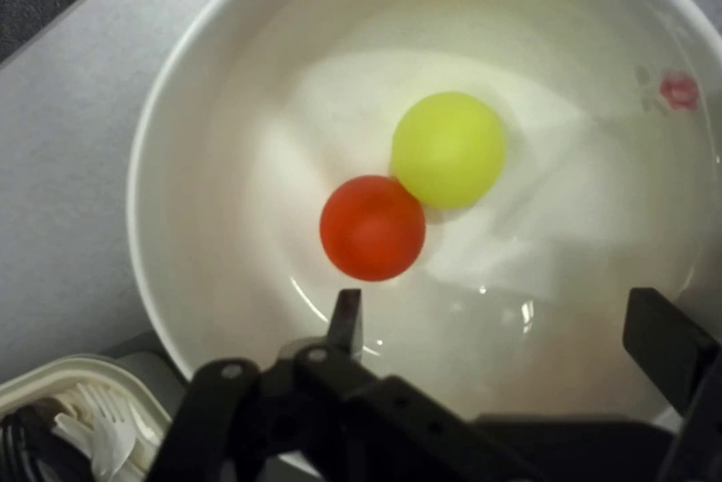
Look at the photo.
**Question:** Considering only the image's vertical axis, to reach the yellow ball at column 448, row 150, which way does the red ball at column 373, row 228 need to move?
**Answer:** up

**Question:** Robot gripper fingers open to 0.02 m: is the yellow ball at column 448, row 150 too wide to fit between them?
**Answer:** yes

